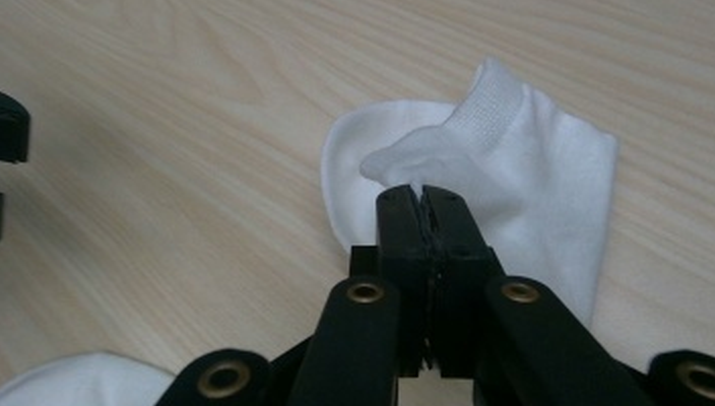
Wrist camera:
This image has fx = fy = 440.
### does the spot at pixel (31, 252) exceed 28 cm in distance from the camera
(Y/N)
N

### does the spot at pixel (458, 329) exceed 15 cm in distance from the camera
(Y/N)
N

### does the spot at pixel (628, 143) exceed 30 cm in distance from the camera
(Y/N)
N

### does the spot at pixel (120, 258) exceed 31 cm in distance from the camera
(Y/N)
N

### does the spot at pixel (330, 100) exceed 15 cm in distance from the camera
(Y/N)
Y

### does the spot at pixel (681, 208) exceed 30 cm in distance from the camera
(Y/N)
N

